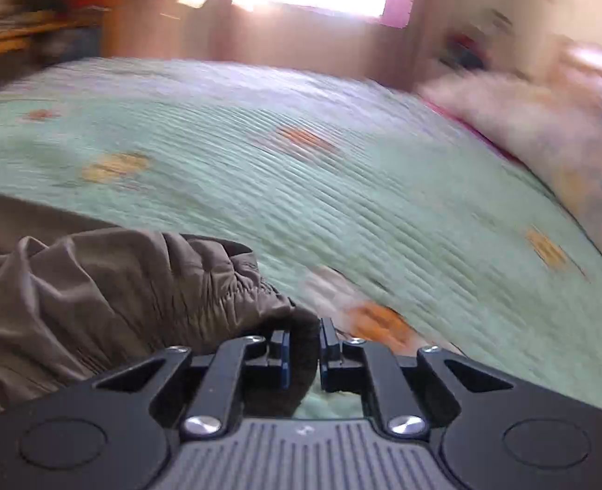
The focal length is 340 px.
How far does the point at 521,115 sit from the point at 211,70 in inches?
40.19

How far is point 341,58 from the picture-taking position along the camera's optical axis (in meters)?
2.06

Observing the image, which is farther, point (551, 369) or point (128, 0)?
point (128, 0)

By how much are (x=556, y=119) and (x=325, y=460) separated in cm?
84.5

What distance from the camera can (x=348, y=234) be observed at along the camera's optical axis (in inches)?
13.44

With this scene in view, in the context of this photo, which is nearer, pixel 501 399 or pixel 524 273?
pixel 501 399

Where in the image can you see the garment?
(72, 301)

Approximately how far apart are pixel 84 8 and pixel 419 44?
219.3cm

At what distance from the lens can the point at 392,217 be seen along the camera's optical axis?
1.255ft

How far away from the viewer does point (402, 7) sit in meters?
1.78

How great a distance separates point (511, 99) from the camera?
2.682 ft

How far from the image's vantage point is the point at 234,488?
0.140 feet

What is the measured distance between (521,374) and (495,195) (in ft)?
1.25

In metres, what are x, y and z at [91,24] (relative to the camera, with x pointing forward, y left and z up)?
(1.593, 1.352, 1.403)

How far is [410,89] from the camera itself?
2.05 meters

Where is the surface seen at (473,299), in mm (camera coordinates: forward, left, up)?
(285, -156, -50)

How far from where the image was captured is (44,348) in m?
0.14
